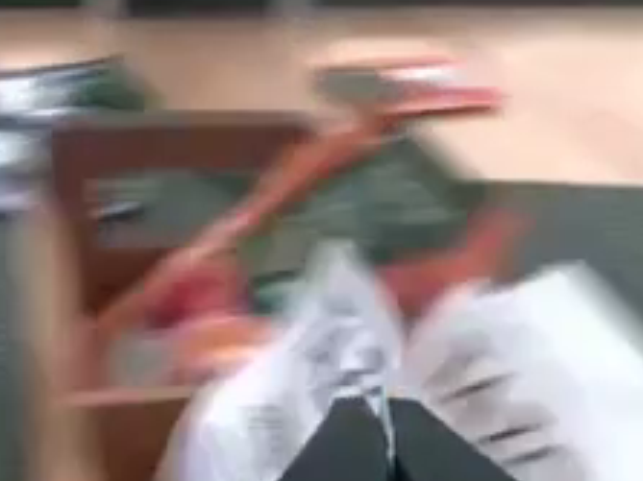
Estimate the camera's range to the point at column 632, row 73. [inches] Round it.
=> 20
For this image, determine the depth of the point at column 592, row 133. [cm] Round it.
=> 43
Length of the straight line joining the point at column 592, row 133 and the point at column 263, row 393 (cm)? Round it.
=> 33
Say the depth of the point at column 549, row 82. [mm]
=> 481
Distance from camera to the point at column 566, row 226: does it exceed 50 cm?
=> No.
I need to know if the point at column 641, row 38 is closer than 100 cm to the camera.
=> Yes.
